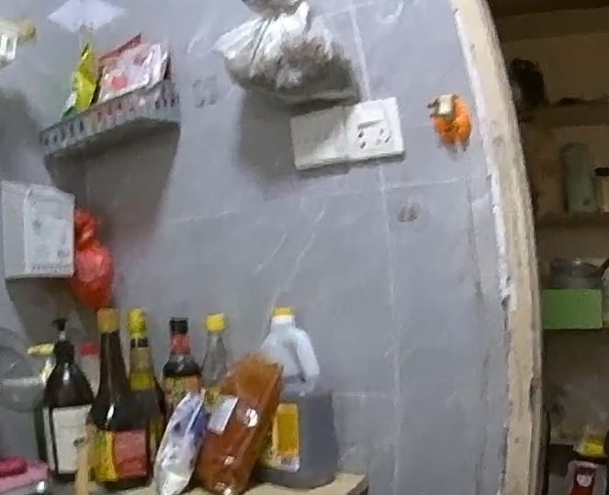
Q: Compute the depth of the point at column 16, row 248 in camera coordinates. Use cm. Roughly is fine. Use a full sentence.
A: The camera sees the point at column 16, row 248 at a depth of 81 centimeters.
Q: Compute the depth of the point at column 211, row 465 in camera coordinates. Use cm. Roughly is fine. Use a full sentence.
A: The camera sees the point at column 211, row 465 at a depth of 70 centimeters.
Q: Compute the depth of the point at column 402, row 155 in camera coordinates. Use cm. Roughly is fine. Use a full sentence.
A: The camera sees the point at column 402, row 155 at a depth of 79 centimeters.
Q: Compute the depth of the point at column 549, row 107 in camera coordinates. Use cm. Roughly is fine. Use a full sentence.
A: The camera sees the point at column 549, row 107 at a depth of 182 centimeters.
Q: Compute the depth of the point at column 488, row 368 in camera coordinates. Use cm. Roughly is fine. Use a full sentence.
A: The camera sees the point at column 488, row 368 at a depth of 72 centimeters.
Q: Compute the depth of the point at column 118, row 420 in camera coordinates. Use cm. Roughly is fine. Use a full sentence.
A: The camera sees the point at column 118, row 420 at a depth of 72 centimeters.
